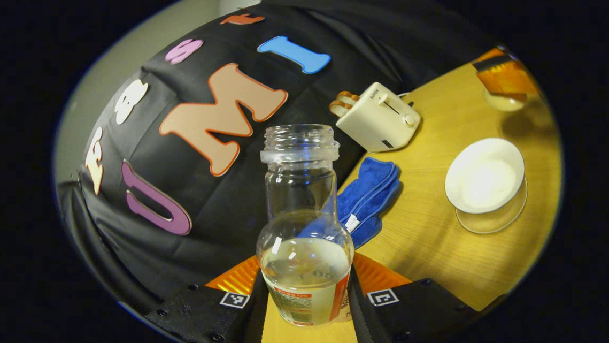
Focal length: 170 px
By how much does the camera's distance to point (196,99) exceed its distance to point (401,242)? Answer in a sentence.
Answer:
Behind point (401,242), at a greater camera distance, sits point (196,99), by 24.1 centimetres.
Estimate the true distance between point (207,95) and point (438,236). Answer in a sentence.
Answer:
The distance from point (207,95) to point (438,236) is 65.8 centimetres.
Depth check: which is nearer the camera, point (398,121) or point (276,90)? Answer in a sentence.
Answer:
Between point (398,121) and point (276,90), the one more in the foreground is point (398,121).
